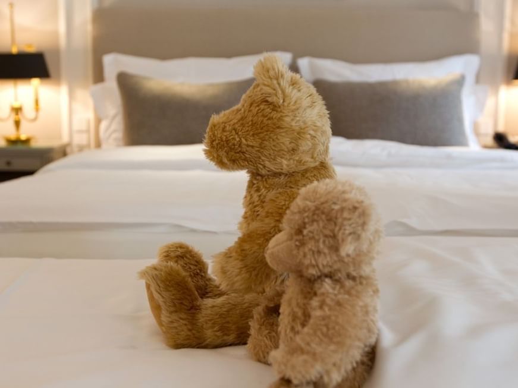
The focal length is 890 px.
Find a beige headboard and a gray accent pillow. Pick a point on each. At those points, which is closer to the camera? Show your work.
Beige headboard: at (286, 31), depth ≈ 367.7 cm
Gray accent pillow: at (398, 110), depth ≈ 325.3 cm
Comparison: 325.3 < 367.7
Closer: gray accent pillow
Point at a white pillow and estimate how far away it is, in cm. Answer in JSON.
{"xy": [163, 72], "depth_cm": 344.5}
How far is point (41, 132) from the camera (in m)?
3.826
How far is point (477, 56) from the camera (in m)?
3.656
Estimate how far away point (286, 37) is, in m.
3.679
